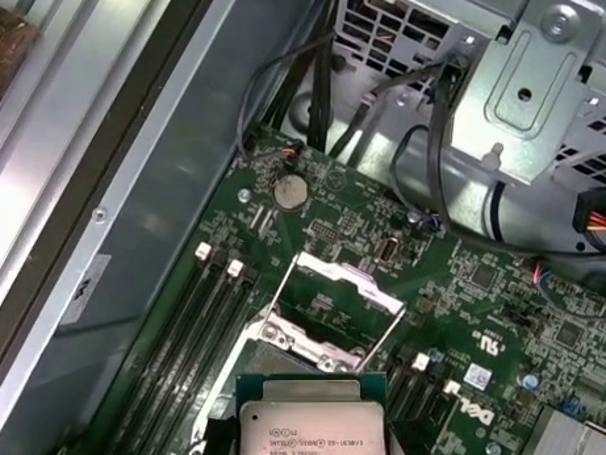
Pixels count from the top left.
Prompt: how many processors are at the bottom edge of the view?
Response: one

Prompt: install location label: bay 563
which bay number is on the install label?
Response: The label says bay 563.

Prompt: Report the point-to-point distance between the spot at column 572, row 282 and the spot at column 267, row 258. Answer in cm.
Response: 17.9

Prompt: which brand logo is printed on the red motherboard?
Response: board is green, not red; logo says Dell

Prompt: How far is the spot at column 379, row 234 away from the spot at column 354, row 278? Answer in cm.
Response: 3.0

Prompt: How far off is the spot at column 572, row 282 from whoever took this picture? Answer in cm.
Response: 30.8

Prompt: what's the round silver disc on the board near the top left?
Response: coin cell battery

